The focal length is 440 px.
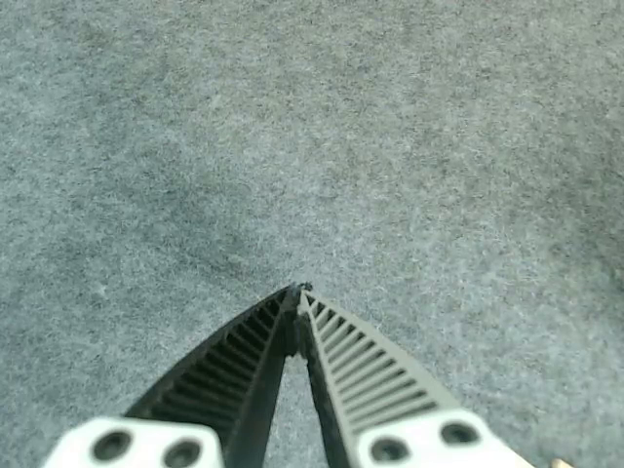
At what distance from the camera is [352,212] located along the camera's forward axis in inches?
8.38

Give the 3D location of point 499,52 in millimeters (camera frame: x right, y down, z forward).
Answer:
(109, -104, 255)

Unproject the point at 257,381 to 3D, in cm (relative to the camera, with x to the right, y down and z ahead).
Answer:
(-1.1, 3.1, 9.2)

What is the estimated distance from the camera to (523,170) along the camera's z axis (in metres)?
0.228

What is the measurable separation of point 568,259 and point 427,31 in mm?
148

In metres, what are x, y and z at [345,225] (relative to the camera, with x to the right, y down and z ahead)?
(0.016, -0.003, 0.210)

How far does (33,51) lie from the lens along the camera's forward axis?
0.768 ft

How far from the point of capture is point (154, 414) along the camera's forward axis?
0.259 ft

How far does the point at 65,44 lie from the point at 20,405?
0.181 meters

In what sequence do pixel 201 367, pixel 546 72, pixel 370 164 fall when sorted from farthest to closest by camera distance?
pixel 546 72
pixel 370 164
pixel 201 367

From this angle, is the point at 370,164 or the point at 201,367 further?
the point at 370,164

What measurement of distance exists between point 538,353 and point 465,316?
0.114 feet

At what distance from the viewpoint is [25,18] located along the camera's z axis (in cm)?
24.2

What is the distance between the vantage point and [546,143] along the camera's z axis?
235 mm

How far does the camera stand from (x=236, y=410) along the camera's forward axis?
0.084 meters

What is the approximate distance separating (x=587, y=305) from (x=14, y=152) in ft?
0.920

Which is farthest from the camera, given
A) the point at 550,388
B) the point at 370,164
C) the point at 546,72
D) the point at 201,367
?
the point at 546,72

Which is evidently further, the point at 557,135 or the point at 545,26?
the point at 545,26

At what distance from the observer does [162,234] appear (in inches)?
7.99

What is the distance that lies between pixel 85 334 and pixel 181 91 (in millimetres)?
129

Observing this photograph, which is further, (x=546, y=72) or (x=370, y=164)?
(x=546, y=72)

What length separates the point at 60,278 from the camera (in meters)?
0.193

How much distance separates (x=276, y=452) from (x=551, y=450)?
0.112 metres
